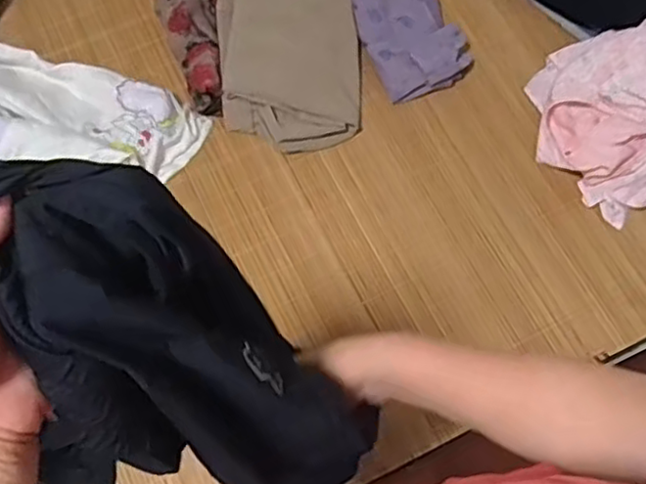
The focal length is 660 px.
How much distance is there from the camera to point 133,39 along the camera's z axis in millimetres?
1088

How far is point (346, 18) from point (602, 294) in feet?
1.865

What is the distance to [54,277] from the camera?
30.4cm

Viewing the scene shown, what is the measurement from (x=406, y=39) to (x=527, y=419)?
77.5 centimetres

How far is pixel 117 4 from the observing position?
1112mm

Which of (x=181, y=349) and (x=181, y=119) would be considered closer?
(x=181, y=349)

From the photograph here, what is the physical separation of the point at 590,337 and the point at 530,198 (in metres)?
0.221

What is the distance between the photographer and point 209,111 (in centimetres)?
104.4

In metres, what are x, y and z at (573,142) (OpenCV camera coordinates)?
(0.367, -0.144, 0.978)

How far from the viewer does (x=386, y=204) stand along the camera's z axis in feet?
3.240

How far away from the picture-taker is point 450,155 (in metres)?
1.024

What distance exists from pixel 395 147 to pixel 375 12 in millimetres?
221

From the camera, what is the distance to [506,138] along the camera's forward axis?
3.376 feet

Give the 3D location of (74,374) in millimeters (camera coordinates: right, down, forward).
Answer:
(-115, 63, 305)

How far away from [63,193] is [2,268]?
0.044 metres

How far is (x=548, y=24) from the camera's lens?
3.508ft

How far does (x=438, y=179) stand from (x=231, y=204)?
313mm

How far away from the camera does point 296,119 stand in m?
1.005

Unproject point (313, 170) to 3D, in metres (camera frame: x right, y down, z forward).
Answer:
(-0.014, -0.105, 1.004)

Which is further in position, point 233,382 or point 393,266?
point 393,266
